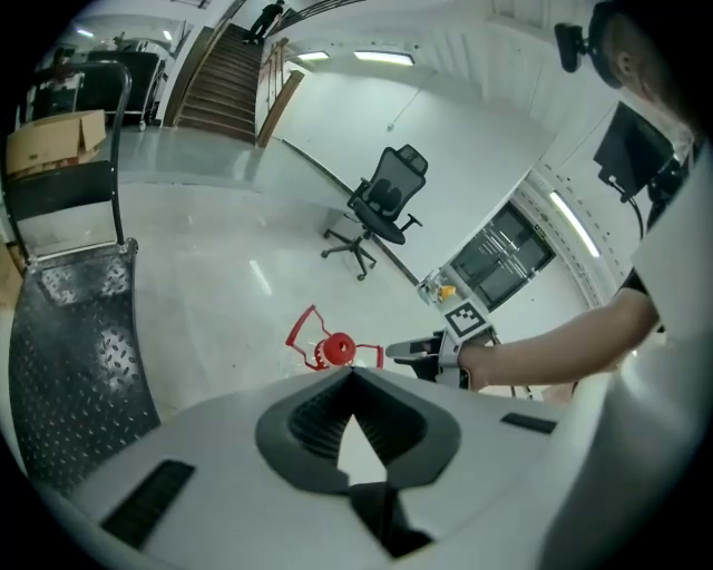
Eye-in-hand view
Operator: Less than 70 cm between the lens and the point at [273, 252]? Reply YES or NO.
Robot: NO
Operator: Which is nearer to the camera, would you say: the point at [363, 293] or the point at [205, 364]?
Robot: the point at [205, 364]
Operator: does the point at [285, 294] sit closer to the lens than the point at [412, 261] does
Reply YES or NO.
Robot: YES
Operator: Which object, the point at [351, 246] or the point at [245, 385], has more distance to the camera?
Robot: the point at [351, 246]
